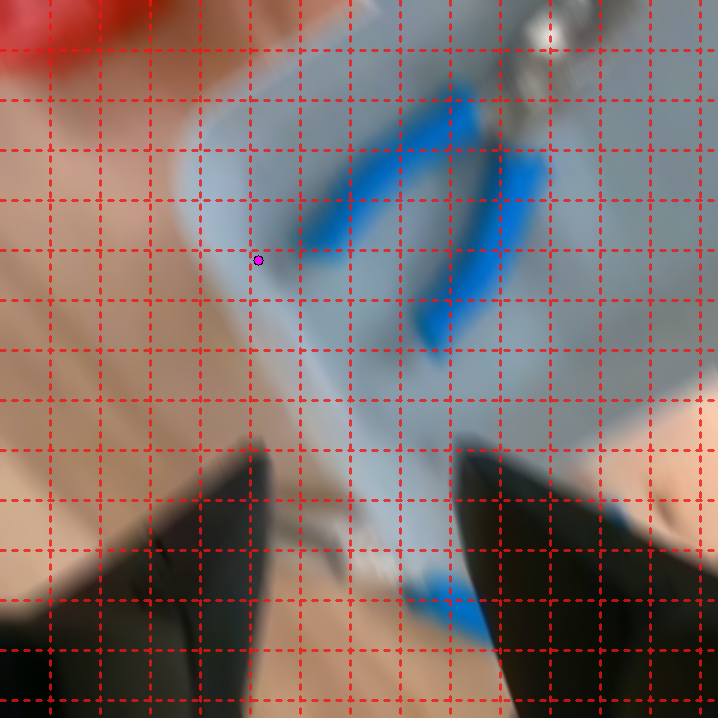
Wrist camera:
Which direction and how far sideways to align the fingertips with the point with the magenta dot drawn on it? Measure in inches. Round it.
1 inch to the left to line up with the point with the magenta dot drawn on it.
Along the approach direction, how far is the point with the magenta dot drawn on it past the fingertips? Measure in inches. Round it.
Still 5 inches.
